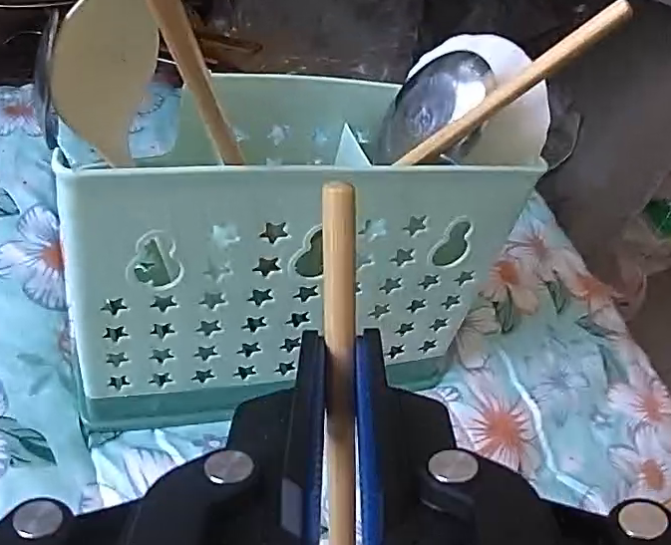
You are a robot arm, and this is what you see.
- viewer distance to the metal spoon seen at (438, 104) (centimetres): 21.5
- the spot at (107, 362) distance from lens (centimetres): 23.2
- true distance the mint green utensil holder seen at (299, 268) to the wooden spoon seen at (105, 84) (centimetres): 10.1
